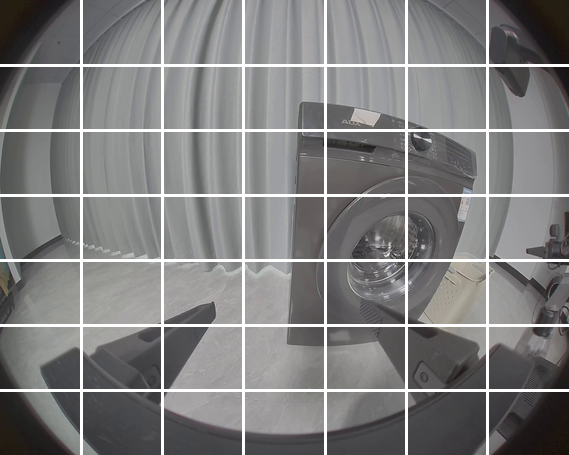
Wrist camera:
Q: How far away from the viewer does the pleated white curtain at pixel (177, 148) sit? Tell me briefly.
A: About 30.7 inches.
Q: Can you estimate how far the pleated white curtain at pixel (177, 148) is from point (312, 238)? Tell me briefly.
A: Best guess: 38.8 inches.
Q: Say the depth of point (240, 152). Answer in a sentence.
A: That's 30.7 inches.
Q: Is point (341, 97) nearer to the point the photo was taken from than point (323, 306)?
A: no
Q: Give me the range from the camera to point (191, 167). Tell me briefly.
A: About 30.5 inches.
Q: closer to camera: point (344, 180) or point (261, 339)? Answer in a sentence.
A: Point (344, 180) is nearer.
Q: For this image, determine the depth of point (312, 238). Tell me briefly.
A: 14.8 inches.
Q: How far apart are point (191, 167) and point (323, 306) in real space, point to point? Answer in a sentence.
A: That's roughly 37.3 inches.
